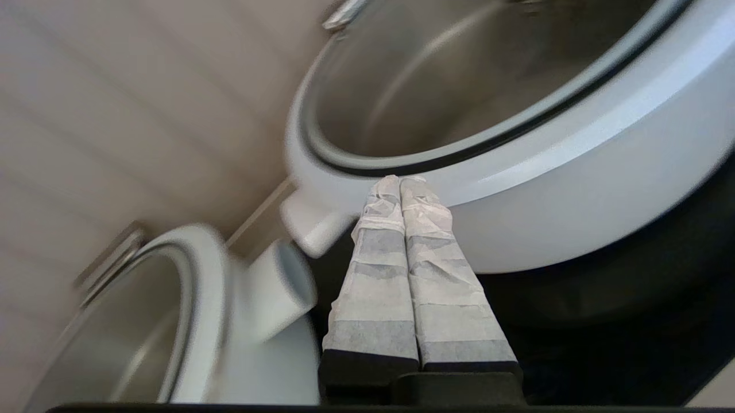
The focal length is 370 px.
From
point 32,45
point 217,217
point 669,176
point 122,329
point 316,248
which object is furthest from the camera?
point 217,217

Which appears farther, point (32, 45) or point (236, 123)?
point (236, 123)

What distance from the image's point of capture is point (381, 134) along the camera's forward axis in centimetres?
40.4

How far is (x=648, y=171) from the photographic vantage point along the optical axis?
19.5 centimetres

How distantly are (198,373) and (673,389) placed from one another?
0.887 feet

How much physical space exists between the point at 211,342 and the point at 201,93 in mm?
307

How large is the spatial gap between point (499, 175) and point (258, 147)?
15.42 inches

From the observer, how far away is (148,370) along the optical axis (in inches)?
15.93

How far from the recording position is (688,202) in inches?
8.72

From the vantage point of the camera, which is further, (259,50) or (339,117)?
(259,50)

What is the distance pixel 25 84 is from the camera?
14.33 inches

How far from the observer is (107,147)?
0.420 meters

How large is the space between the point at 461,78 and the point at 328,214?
0.687ft

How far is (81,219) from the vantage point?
0.446 metres

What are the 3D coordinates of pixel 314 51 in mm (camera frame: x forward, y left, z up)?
(468, 67, 201)

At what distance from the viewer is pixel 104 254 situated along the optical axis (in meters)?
0.454

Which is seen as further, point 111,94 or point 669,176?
point 111,94

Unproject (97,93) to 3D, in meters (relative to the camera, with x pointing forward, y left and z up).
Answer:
(0.392, 0.286, 0.125)

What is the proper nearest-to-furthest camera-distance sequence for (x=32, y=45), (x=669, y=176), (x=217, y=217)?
1. (x=669, y=176)
2. (x=32, y=45)
3. (x=217, y=217)

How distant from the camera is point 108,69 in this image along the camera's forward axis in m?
0.385

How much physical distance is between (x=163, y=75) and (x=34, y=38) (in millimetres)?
107

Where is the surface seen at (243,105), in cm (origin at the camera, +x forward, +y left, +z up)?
(46.2, 15.4, 13.2)

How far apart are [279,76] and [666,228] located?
417 millimetres
